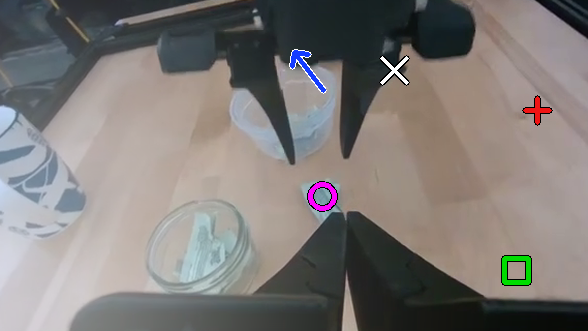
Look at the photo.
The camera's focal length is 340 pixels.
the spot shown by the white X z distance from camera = 20.7 centimeters
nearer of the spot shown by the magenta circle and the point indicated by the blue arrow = the point indicated by the blue arrow
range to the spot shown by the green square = 21.3 centimeters
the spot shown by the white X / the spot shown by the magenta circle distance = 12.1 centimeters
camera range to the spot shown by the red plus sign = 30.7 centimeters
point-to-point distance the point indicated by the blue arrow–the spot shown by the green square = 19.9 centimeters
